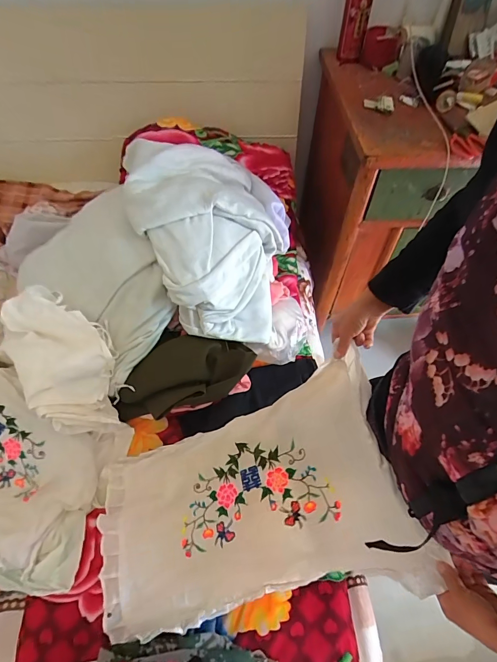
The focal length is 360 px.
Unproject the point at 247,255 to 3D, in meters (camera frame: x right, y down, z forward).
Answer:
(0.000, -0.175, 0.876)

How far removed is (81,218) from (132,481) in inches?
24.65

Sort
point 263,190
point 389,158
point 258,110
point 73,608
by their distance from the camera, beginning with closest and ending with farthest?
1. point 73,608
2. point 389,158
3. point 263,190
4. point 258,110

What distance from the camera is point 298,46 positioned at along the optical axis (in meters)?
1.129

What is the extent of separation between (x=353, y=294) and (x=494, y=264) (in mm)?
1048

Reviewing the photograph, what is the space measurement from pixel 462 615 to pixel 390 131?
3.311 feet

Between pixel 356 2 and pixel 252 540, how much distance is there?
1.341m

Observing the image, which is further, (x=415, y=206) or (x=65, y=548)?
(x=415, y=206)

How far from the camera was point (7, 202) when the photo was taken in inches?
54.27

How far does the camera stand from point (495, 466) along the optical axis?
256 mm

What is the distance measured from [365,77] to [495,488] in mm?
1175

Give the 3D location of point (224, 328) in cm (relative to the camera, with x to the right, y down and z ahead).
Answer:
(-5.4, 0.1, 83.9)

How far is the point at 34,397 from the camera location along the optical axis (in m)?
0.697

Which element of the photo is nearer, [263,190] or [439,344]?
[439,344]

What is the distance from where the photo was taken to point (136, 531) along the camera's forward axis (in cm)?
70.4

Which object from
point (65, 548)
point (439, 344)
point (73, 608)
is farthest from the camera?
point (65, 548)

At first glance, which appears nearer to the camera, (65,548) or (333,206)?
(65,548)

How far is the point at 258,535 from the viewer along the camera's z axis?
0.645 metres

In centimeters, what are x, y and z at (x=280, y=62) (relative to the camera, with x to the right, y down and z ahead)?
(10.2, -81.8, 117.0)

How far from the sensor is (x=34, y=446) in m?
0.776

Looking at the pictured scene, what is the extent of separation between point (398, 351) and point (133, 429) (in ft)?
2.923

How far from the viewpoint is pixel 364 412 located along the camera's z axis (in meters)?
0.593

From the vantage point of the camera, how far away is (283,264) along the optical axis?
1.147m
